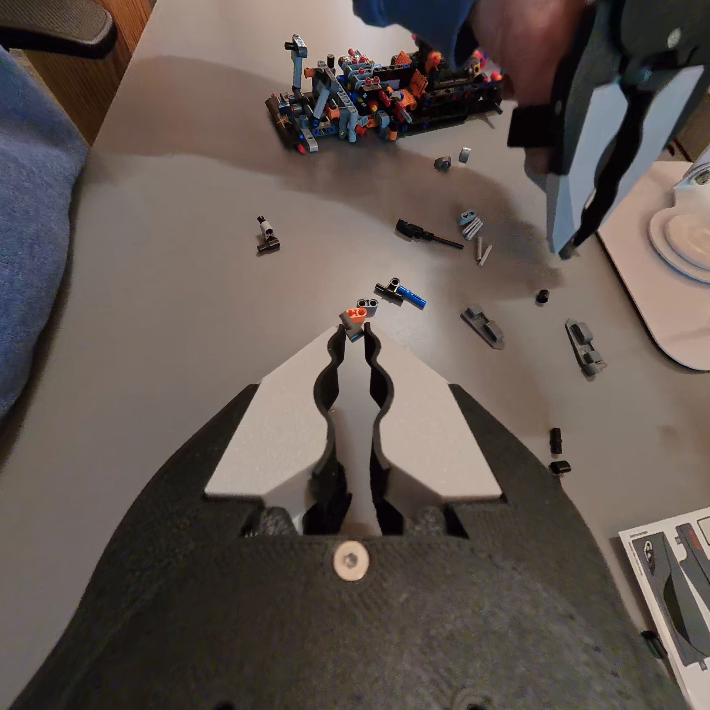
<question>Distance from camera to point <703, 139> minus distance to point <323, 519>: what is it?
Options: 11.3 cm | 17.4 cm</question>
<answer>17.4 cm</answer>
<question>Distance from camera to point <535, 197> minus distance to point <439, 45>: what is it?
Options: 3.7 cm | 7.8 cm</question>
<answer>7.8 cm</answer>
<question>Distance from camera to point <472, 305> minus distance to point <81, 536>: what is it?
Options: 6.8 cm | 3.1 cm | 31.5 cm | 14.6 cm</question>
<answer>6.8 cm</answer>
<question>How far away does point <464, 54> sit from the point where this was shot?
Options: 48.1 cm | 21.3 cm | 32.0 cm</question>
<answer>21.3 cm</answer>
